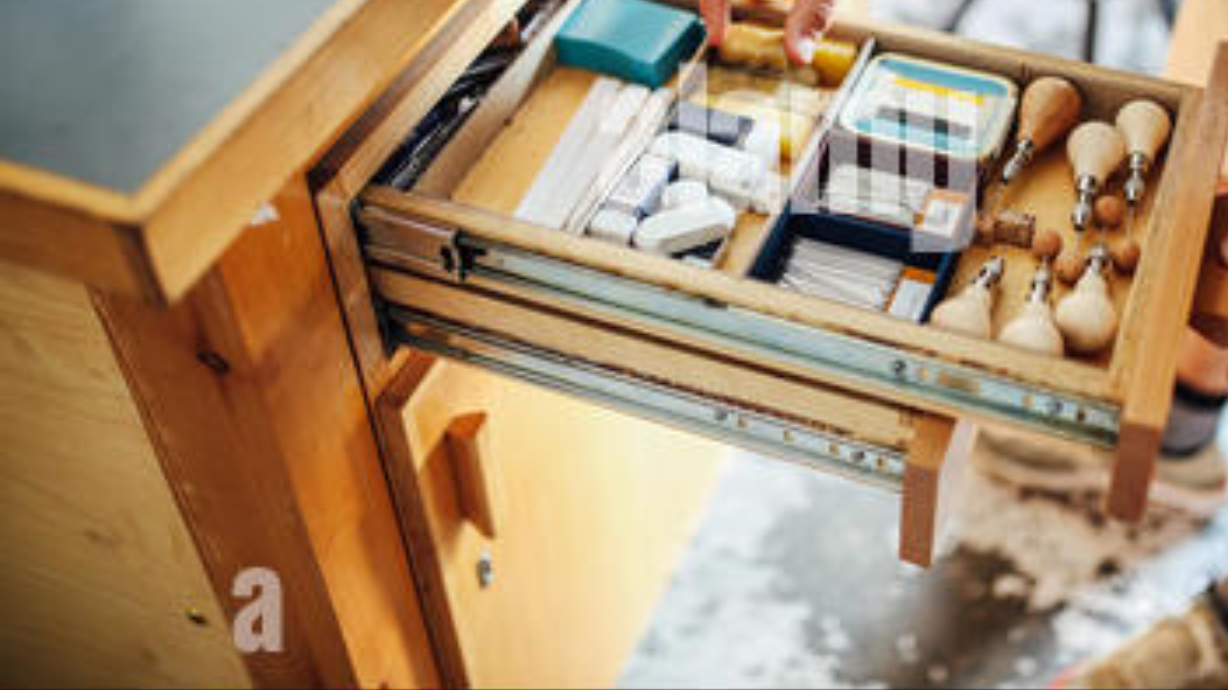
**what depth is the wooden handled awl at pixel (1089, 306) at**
Approximately 141cm

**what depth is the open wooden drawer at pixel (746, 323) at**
Approximately 138cm

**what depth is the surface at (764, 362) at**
Approximately 140cm

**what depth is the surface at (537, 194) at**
Approximately 152cm

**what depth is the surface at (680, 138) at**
Approximately 156cm

